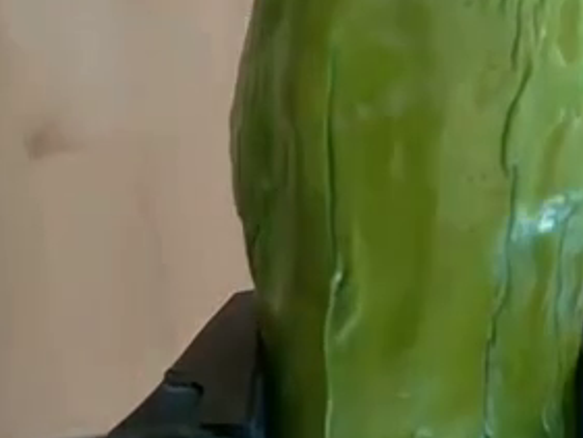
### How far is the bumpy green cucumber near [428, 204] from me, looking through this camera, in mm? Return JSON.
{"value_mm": 70}

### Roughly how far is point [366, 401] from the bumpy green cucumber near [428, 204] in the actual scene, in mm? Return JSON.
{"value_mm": 24}

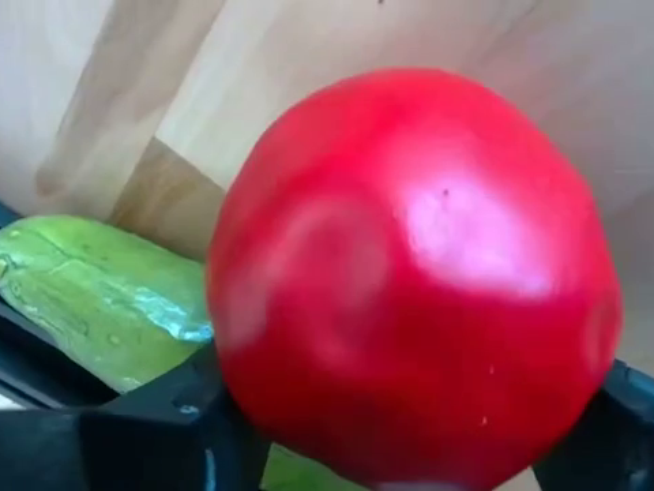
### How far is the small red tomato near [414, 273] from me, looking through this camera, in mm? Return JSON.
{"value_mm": 54}

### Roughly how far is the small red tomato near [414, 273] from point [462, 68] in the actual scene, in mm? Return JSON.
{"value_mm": 63}

